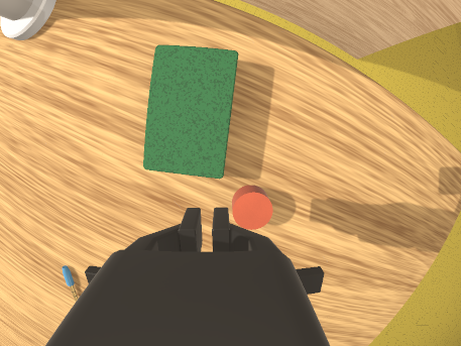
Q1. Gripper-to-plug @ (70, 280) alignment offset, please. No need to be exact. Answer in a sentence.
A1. Aiming the tool tip at the plug @ (70, 280) without moving forward requires 192mm left and 133mm down.

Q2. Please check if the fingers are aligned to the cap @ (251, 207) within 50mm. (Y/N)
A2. Y

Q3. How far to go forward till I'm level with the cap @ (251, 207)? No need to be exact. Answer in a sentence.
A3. Looking down the gripper's axis, the fingertips are behind the cap @ (251, 207) by 65mm.

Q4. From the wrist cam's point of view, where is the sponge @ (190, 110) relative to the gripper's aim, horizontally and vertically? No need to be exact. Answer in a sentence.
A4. Aiming the tool tip at the sponge @ (190, 110) without moving forward requires 17mm left and 69mm up.

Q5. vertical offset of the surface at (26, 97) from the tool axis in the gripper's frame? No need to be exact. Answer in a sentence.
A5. From the hand camera's perspective, the surface at (26, 97) is offset from the gripper centerline by 100mm up.

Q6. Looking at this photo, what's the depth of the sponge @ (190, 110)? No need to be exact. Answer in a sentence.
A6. By my estimate, the sponge @ (190, 110) is 188mm from the camera.

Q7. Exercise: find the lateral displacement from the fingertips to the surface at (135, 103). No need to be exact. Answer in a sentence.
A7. Measured left/right from the fingertips, the surface at (135, 103) sits 74mm left.

